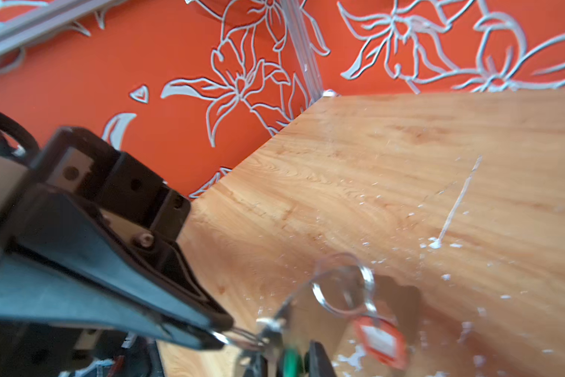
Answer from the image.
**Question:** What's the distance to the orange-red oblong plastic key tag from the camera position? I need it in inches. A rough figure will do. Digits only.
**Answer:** 10

